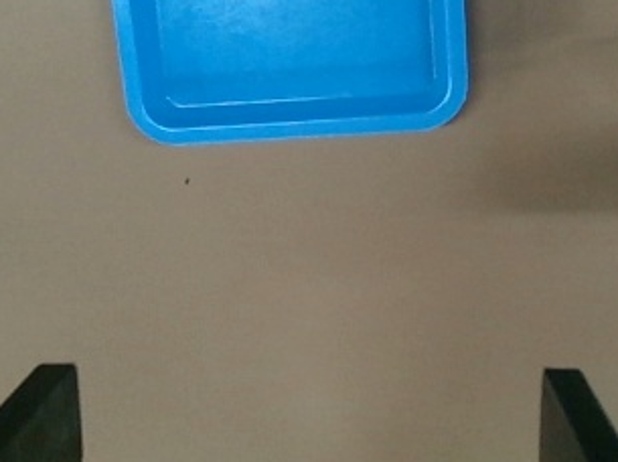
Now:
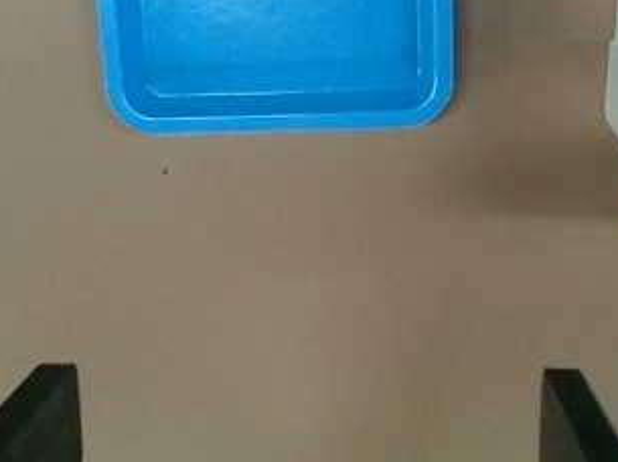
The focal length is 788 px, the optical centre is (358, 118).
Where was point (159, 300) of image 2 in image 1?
[185, 309]
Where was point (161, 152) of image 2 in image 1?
[182, 163]
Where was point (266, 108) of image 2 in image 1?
[283, 115]
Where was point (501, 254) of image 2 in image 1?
[523, 254]
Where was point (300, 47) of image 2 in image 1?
[315, 54]
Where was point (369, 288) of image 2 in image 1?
[393, 292]
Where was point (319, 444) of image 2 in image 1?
[348, 449]
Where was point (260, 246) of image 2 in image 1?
[282, 252]
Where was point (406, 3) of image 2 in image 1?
[418, 5]
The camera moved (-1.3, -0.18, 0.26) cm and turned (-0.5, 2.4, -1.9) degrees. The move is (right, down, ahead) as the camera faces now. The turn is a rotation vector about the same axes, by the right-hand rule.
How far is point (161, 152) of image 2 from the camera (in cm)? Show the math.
Match in image 1: (182, 163)
Lens distortion: small
With the camera's turn undone = (182, 163) rotated by (0.5, -2.4, 1.9) degrees = (146, 150)
Parallax in x = 146 − 161 = -15 px
Pixels from centre = 146 − 358 = -212 px
Depth = (focal length × move right − pixels from centre × move ahead) ÷ parallax = (788 × (-1.3) − (-212) × 0.26) ÷ (-15) = (-1024.4 − (-55.12)) ÷ (-15) = -969.28 ÷ (-15) = 64.6 cm
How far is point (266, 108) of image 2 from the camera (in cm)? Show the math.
Match in image 1: (283, 115)
Lens distortion: small
With the camera's turn undone = (283, 115) rotated by (0.5, -2.4, 1.9) degrees = (250, 105)
Parallax in x = 250 − 266 = -16 px
Pixels from centre = 250 − 358 = -108 px
Depth = (focal length × move right − pixels from centre × move ahead) ÷ parallax = (788 × (-1.3) − (-108) × 0.26) ÷ (-16) = (-1024.4 − (-28.08)) ÷ (-16) = -996.32 ÷ (-16) = 62.3 cm
